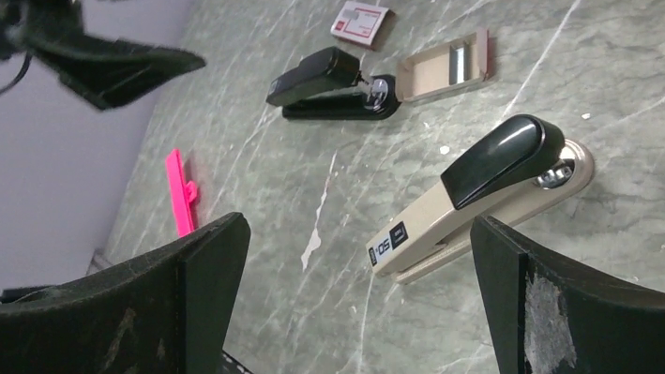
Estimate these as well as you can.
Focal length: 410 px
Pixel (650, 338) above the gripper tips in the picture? no
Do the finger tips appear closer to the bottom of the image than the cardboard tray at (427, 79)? yes
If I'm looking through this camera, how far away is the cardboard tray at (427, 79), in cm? 33.6
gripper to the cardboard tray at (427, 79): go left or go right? right
